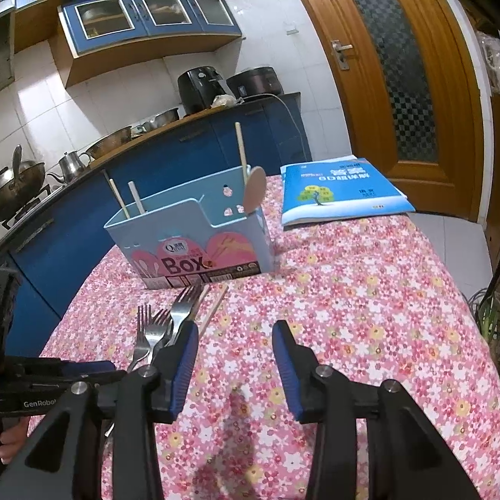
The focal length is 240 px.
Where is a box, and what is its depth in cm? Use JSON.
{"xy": [193, 235], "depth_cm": 24.6}
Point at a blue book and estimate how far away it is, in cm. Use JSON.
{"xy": [339, 188], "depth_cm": 35.5}
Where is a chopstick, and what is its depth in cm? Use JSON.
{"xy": [221, 295], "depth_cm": 25.7}
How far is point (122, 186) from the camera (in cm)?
66.2
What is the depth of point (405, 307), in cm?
16.1
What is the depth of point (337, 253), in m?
0.261
